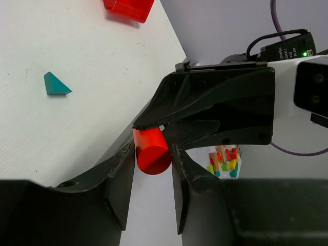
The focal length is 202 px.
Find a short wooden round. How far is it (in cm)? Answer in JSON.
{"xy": [152, 152], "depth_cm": 13.2}
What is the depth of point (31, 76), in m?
0.341
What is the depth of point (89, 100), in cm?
42.2
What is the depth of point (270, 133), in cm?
18.8
